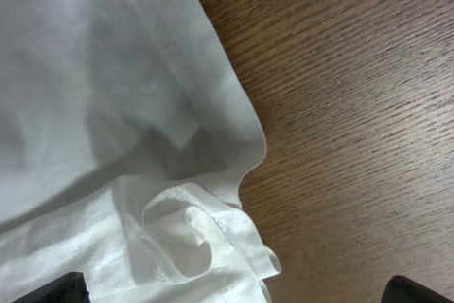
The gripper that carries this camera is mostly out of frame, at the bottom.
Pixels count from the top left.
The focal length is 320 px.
1. You're looking through the wrist camera. How would you move to aim straight at the shirt near [73, 146] in centimetres? Positive means right and down.
(-7, -3)
2. If we only count the gripper's forward direction, how far is the shirt near [73, 146] from the fingertips in centimetres?
5
